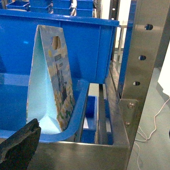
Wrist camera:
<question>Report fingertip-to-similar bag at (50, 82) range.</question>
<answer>about 0.148 meters</answer>
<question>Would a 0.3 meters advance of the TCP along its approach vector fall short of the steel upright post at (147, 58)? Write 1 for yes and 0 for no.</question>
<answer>0</answer>
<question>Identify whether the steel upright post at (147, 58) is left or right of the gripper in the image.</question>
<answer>right</answer>
